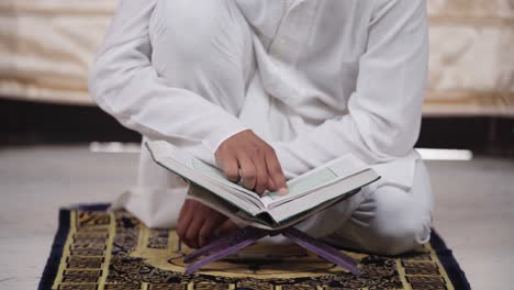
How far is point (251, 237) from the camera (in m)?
2.762
